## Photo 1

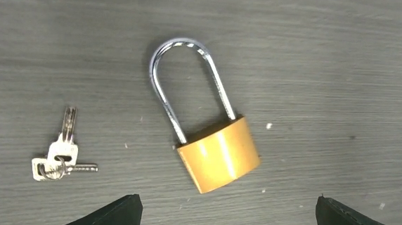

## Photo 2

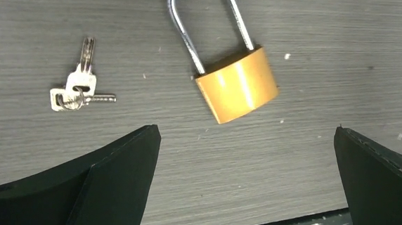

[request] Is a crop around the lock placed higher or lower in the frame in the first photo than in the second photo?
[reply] lower
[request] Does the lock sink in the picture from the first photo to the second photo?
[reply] no
